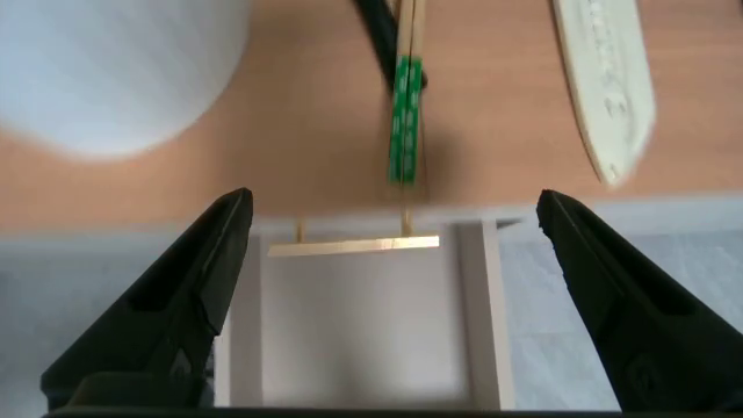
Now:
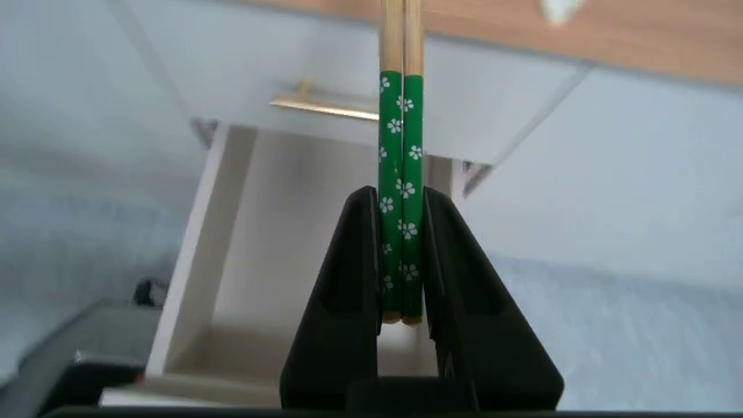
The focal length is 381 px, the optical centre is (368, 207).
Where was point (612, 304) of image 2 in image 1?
[671, 265]
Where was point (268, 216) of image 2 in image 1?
[297, 285]
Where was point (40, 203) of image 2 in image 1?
[76, 278]
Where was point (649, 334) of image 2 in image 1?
[716, 289]
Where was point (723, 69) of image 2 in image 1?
out of view
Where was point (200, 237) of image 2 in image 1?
[235, 348]
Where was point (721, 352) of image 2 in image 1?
out of view
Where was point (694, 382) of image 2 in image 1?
out of view
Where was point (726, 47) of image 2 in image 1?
out of view
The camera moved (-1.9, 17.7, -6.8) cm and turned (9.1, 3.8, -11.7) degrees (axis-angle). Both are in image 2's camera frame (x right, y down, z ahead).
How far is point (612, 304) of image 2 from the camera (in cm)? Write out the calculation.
In image 1: (671, 265)
Lens distortion: small
Corrected for the turn = (671, 265) rotated by (-9.1, -3.8, 11.7) degrees = (622, 383)
Disparity in y = 383 - 304 = 79 px
Pixels from centre = 383 - 207 = 176 px
Depth = (focal length · move down - pixels from centre · move ahead) / disparity = (381 · 17.7 - 176 · (-6.8)) / 79 = (6743.7 - (-1196.8)) / 79 = 7940.5 / 79 = 100.5 cm
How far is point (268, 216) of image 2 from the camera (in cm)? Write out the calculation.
In image 1: (297, 285)
Lens distortion: small
Corrected for the turn = (297, 285) rotated by (-9.1, -3.8, 11.7) degrees = (245, 332)
Disparity in y = 332 - 216 = 116 px
Pixels from centre = 332 - 207 = 125 px
Depth = (focal length · move down - pixels from centre · move ahead) / disparity = (381 · 17.7 - 125 · (-6.8)) / 116 = (6743.7 - (-850)) / 116 = 7593.7 / 116 = 65.5 cm
